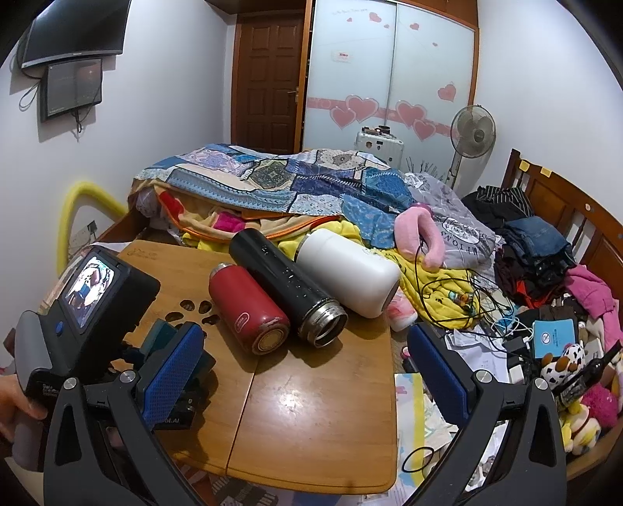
Checking: how far is point column 293, row 80 from my camera right now in cm? Reply in plain English.
About 212.5 cm.

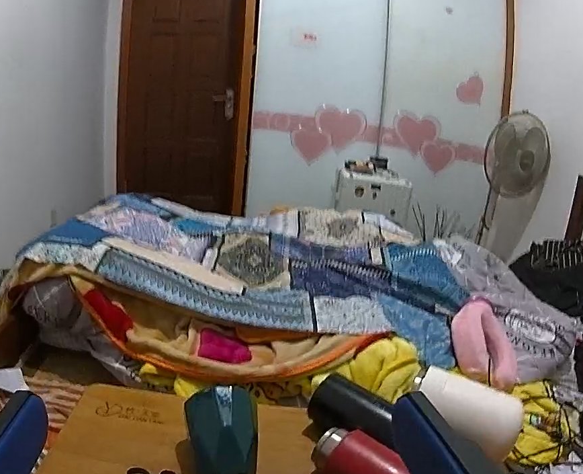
Checking: how far is point column 558, row 320 from my camera right now in cm? Reply in plain English.
About 90.5 cm.

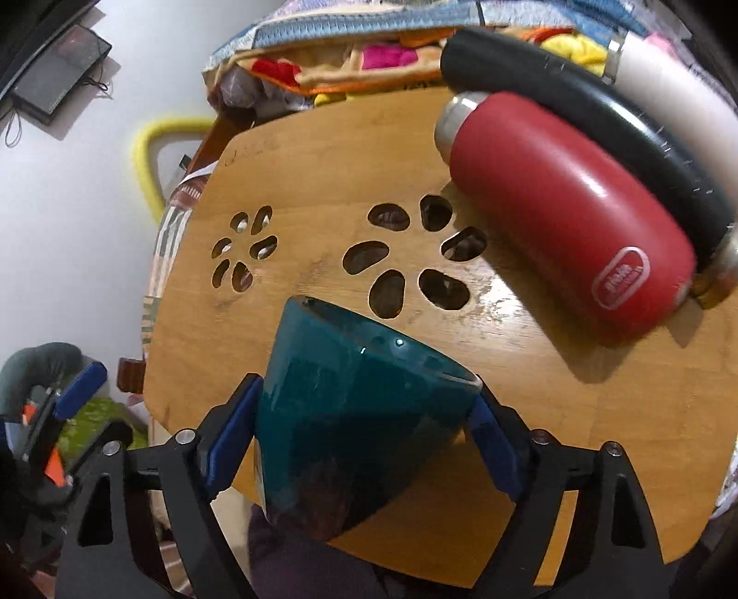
Checking: how far is point column 471, row 296 from my camera right now in cm? Reply in plain English.
About 12.5 cm.

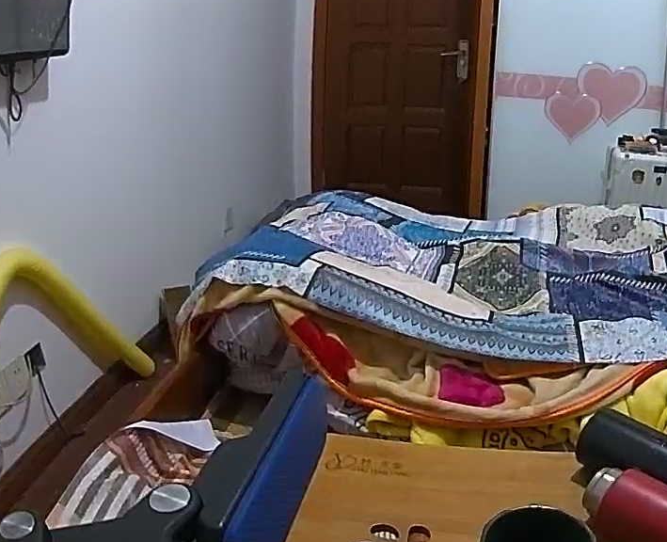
Checking: how far is point column 490, row 160 from my camera right now in cm? Reply in plain English.
About 227.6 cm.

